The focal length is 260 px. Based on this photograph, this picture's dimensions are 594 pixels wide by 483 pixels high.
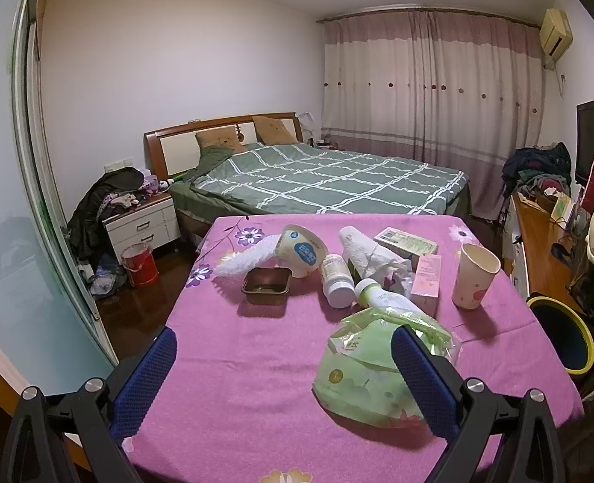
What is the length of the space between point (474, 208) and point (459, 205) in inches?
55.92

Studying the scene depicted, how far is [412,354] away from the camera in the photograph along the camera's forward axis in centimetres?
9.2

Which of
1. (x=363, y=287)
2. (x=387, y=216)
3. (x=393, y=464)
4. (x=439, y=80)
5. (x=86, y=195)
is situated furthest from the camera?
(x=439, y=80)

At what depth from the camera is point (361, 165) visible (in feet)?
7.138

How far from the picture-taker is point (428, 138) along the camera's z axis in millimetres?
2767

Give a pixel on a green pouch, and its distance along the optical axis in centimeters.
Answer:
[372, 373], 23.3 centimeters

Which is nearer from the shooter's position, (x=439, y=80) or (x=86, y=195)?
(x=86, y=195)

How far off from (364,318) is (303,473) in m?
0.189

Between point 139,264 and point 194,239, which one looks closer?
point 139,264

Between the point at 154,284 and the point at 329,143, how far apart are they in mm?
3016

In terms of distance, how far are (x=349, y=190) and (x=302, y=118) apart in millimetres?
2242

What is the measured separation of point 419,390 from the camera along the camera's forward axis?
8.1 centimetres

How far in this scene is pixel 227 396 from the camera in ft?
0.817

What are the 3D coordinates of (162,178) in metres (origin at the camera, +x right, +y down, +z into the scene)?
(-1.197, -0.586, 2.095)

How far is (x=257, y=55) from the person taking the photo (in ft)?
8.178

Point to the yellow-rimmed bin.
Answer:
[563,339]

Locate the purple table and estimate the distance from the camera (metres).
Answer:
(240, 373), 0.279 metres

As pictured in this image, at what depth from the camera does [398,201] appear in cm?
129.2

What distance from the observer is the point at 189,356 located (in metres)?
0.300

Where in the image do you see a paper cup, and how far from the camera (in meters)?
(475, 275), 0.319 meters

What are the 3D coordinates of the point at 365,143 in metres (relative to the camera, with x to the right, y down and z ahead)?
(0.944, -1.343, 3.336)
